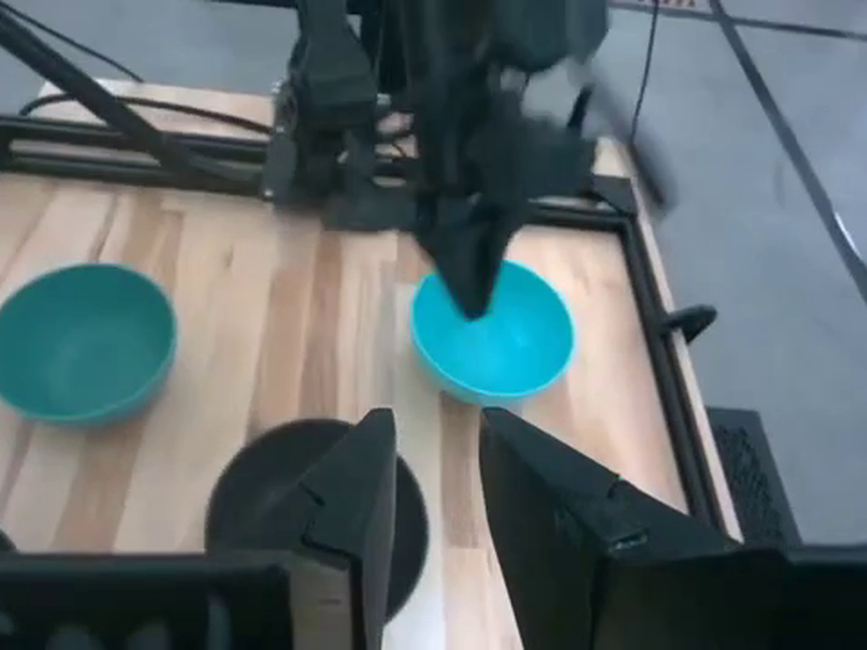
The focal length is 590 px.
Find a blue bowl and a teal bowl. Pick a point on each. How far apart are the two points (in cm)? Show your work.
Blue bowl: at (495, 358), depth ≈ 57.3 cm
Teal bowl: at (78, 351), depth ≈ 52.5 cm
Gap across the image ≈ 38.5 cm
Depth gap = 57.3 - 52.5 = 4.8 cm
Straight-line distance = √(gap across the image² + depth gap²) = √(38.5² + 4.8²) = 38.8 cm
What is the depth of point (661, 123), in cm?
237.9
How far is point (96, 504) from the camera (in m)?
0.47
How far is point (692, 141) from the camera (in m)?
2.34
